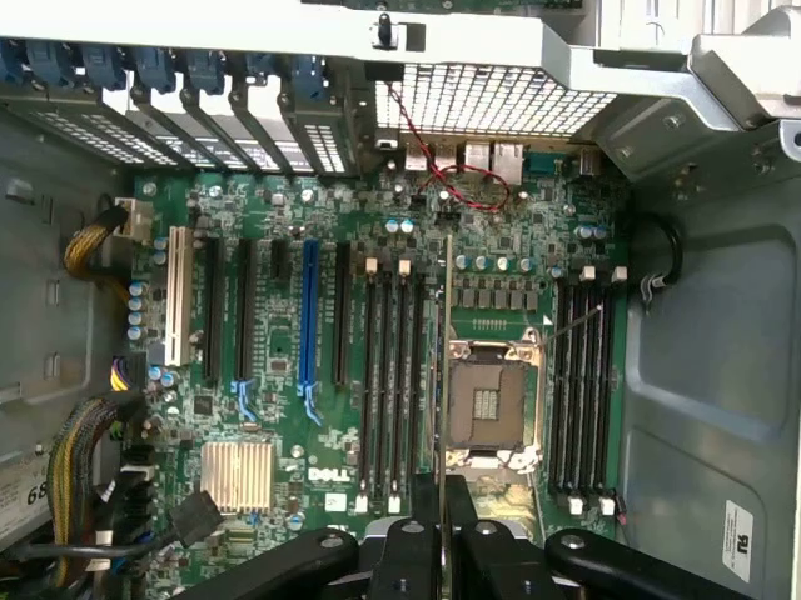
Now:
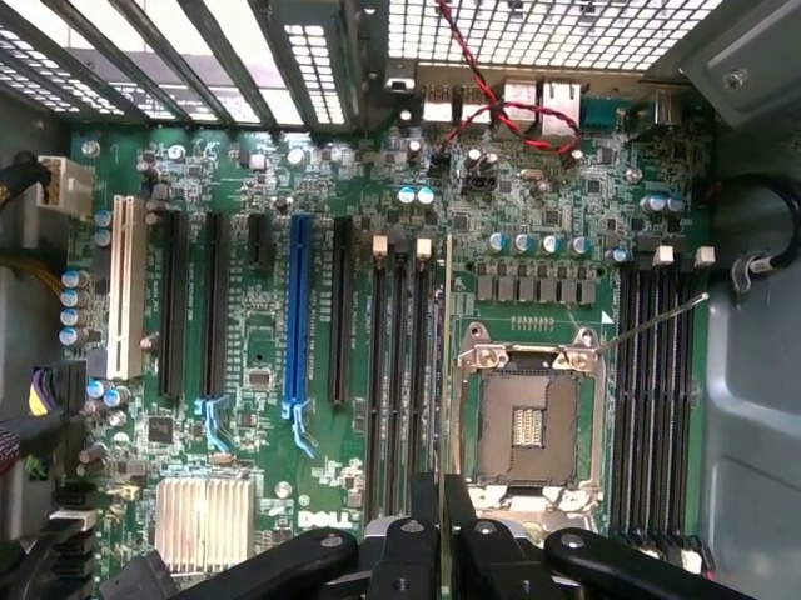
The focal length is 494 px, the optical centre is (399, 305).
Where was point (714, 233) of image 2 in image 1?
[631, 255]
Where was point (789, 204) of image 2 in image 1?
[670, 239]
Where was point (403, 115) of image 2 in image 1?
[390, 164]
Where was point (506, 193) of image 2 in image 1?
[469, 223]
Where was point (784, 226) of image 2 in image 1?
[670, 254]
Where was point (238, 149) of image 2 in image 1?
[262, 189]
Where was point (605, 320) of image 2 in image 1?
[546, 322]
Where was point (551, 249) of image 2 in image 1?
[503, 267]
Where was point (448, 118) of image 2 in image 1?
[424, 167]
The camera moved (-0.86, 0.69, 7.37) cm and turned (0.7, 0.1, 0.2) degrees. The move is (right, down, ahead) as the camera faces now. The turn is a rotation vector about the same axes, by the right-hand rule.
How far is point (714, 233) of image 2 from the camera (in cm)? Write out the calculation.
Match in image 1: (631, 255)
Lens distortion: small
With the camera's turn undone = (631, 255) rotated by (-0.7, -0.1, -0.2) degrees = (630, 260)
Shift in x = 630 - 714 = -84 px
Pixels from centre = 630 - 399 = 231 px
Depth = (focal length * move right - pixels from centre * move ahead) / shift = (494 * (-0.86) - 231 * 7.37) / (-84) = (-424.84 - 1702.47) / (-84) = -2127.31 / (-84) = 25.3 cm
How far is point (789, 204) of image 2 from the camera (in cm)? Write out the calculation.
Match in image 1: (670, 239)
Lens distortion: small
With the camera's turn undone = (670, 239) rotated by (-0.7, -0.1, -0.2) degrees = (668, 244)
Shift in x = 668 - 789 = -121 px
Pixels from centre = 668 - 399 = 269 px
Depth = (focal length * move right - pixels from centre * move ahead) / shift = (494 * (-0.86) - 269 * 7.37) / (-121) = (-424.84 - 1982.53) / (-121) = -2407.37 / (-121) = 19.9 cm
